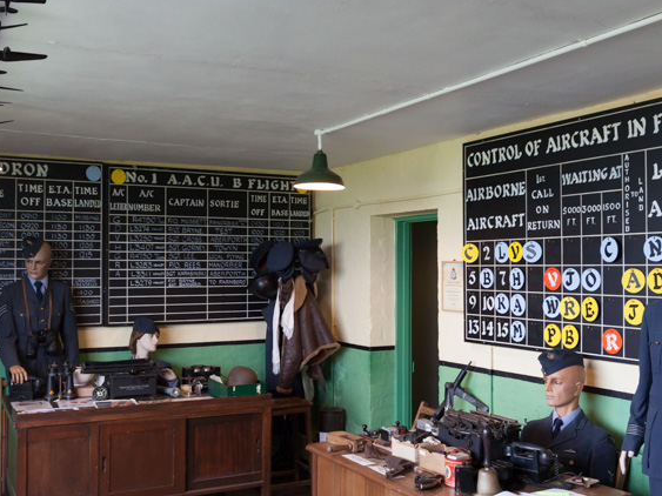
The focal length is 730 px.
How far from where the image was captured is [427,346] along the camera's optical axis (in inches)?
274

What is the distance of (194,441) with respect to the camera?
5.26 meters

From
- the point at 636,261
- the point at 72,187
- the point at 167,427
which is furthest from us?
the point at 72,187

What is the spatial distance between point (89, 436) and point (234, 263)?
231cm

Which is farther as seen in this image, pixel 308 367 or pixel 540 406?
pixel 308 367

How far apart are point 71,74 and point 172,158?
2.55m

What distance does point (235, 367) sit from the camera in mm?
6291

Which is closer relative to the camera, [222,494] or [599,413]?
[599,413]

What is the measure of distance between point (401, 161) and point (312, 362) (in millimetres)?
1973

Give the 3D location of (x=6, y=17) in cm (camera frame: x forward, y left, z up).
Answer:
(283, 127, 90)

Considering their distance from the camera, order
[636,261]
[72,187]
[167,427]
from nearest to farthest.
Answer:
[636,261], [167,427], [72,187]

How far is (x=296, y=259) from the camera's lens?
6.51 meters

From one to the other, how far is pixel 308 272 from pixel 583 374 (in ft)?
9.65

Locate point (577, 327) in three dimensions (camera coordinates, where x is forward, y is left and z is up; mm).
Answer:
(4377, -1475, -475)

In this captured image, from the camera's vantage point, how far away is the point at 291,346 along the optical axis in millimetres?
6295

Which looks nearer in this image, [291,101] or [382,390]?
[291,101]

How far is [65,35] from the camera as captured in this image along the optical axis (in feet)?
9.98

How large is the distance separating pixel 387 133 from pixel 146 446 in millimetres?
2769

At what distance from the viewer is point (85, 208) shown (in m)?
6.17

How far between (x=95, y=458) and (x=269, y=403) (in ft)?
4.28

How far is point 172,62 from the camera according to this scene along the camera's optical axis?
3457 mm

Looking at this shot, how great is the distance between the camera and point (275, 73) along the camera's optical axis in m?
3.65

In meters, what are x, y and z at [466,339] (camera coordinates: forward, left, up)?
(5.27, -0.97, -0.66)
